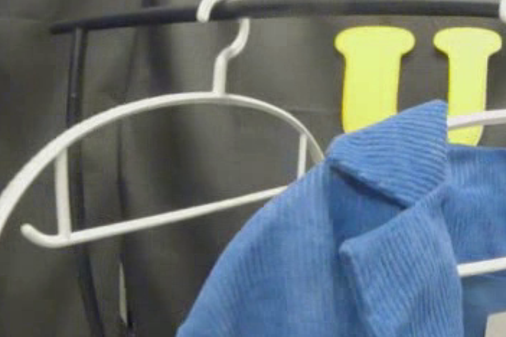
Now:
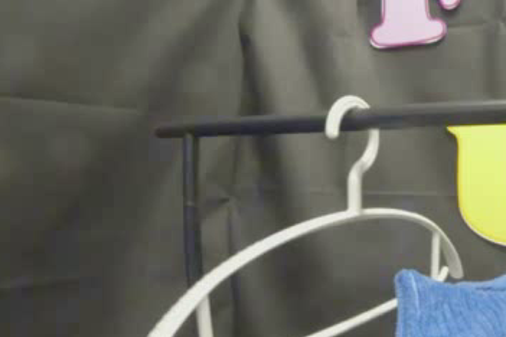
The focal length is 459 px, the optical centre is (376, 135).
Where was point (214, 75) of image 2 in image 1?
out of view
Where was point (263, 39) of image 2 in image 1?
out of view
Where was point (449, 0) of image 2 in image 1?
out of view
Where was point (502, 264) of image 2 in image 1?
hidden
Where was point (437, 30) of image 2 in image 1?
out of view
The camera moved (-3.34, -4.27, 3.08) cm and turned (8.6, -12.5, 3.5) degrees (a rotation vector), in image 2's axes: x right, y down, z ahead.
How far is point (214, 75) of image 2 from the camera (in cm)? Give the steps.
Match in image 1: out of view, so can't triangulate
Depth: about 103.7 cm
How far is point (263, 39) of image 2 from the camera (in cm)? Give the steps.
Match in image 1: out of view, so can't triangulate
Depth: about 108.1 cm
